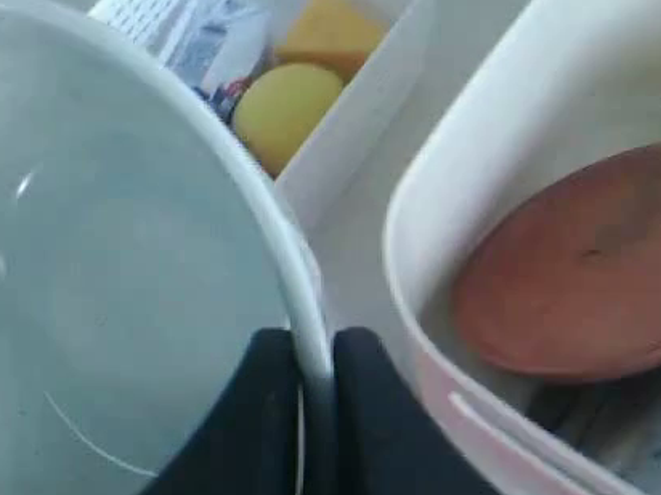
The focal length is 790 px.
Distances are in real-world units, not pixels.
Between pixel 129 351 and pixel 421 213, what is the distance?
0.15 metres

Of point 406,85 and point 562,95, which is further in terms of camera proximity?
point 406,85

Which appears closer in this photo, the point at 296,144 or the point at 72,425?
the point at 72,425

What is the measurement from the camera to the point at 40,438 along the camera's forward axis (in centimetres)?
17.8

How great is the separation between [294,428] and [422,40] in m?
0.36

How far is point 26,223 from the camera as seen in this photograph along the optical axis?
178 millimetres

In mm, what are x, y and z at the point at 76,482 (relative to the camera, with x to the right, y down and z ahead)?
(-54, 50, 174)

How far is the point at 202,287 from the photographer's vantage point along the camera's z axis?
0.17 m

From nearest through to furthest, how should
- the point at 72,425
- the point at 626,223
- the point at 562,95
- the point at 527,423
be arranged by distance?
1. the point at 72,425
2. the point at 527,423
3. the point at 626,223
4. the point at 562,95

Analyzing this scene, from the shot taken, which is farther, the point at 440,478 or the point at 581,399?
the point at 581,399

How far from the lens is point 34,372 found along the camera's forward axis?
0.18m

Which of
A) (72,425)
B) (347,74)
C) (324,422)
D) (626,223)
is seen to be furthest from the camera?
(347,74)

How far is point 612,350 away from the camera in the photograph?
0.983 ft

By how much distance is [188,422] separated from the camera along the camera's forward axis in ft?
0.56

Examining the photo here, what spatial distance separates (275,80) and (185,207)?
26.4 cm

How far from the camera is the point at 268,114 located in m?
0.41

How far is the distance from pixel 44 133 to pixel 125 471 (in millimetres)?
74

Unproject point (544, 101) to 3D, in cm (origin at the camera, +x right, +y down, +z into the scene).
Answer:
(10.1, -6.9, 37.3)

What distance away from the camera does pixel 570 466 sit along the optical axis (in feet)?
0.82

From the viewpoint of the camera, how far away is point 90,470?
0.576 feet

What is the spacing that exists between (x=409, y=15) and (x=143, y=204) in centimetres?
25.1

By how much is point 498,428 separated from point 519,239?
0.407 ft

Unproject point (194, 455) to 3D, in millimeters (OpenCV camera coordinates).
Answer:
(-14, 21, 84)
